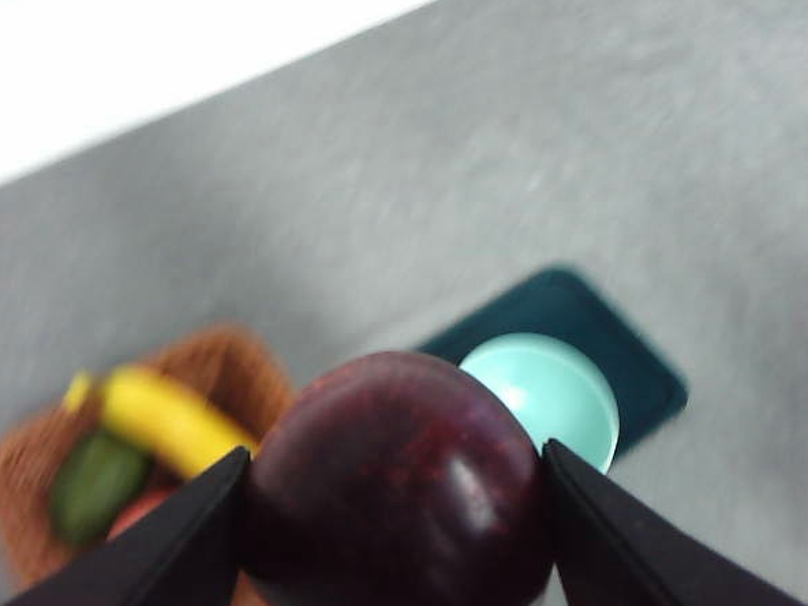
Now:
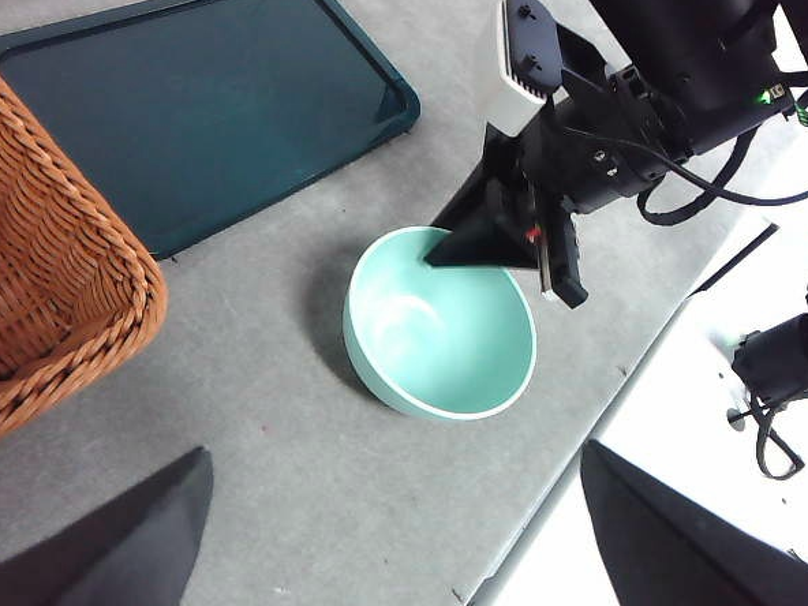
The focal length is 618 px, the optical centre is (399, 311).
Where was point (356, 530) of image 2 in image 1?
out of view
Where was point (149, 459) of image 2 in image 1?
out of view
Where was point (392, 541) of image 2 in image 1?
out of view
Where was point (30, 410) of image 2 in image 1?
out of view
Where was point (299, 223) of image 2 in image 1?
hidden
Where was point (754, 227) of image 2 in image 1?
out of view
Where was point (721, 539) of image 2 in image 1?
on the gripper
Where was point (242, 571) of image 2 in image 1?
out of view
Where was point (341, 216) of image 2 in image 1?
hidden
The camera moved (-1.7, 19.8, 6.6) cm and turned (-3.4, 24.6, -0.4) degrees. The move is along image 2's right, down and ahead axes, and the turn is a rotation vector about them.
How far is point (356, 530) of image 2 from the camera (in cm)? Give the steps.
Match in image 1: out of view, so can't triangulate
Depth ≈ 33.7 cm
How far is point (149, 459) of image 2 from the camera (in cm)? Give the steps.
Match in image 1: out of view, so can't triangulate
Depth ≈ 30.8 cm
